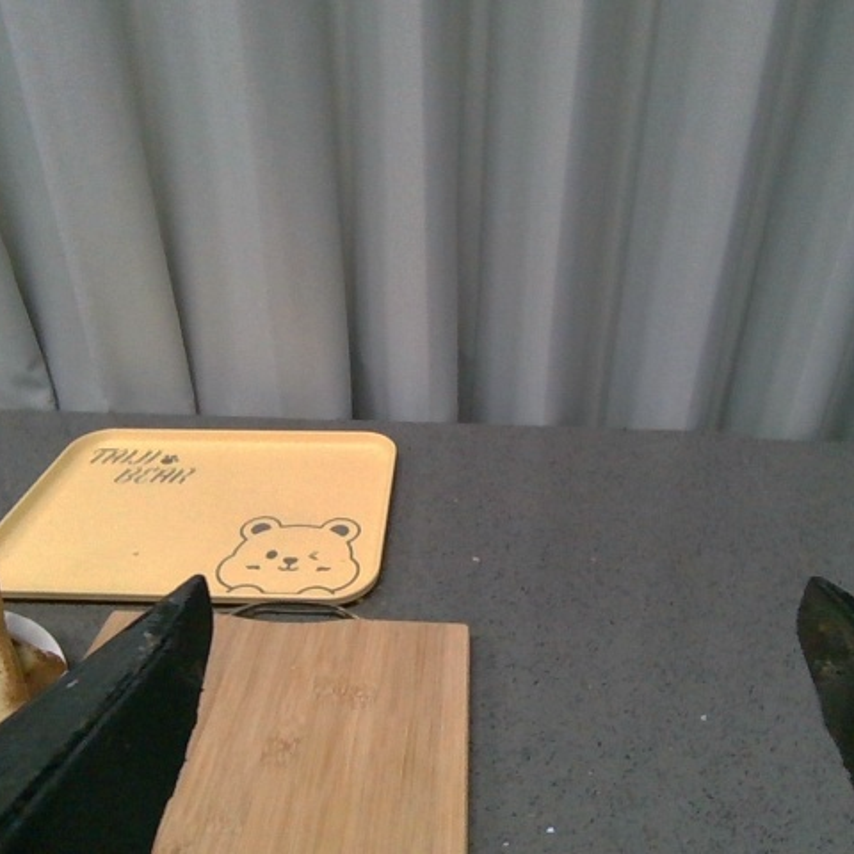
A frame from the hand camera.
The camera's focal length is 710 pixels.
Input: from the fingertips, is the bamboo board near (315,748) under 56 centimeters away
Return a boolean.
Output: True
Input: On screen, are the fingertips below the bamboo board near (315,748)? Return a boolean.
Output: False
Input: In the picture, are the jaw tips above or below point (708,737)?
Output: Above
